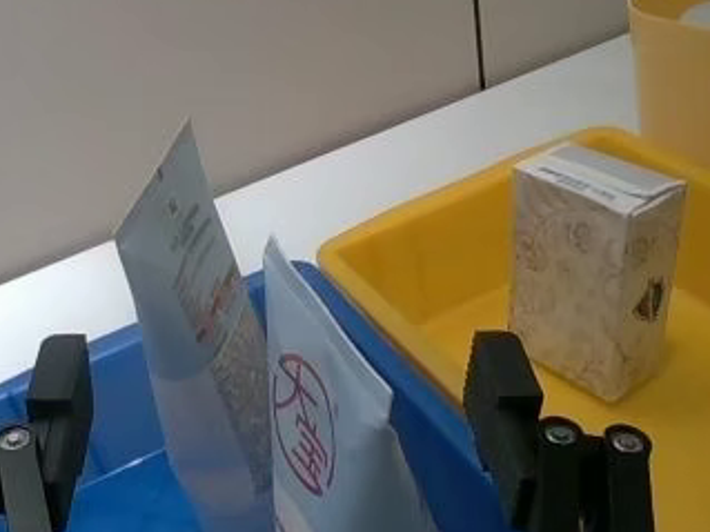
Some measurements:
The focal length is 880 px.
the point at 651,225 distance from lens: 342 mm
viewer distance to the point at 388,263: 412 mm
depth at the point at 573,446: 157 mm
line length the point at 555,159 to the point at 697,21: 511 mm
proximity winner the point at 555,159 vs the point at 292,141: the point at 555,159
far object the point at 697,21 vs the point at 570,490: the point at 697,21
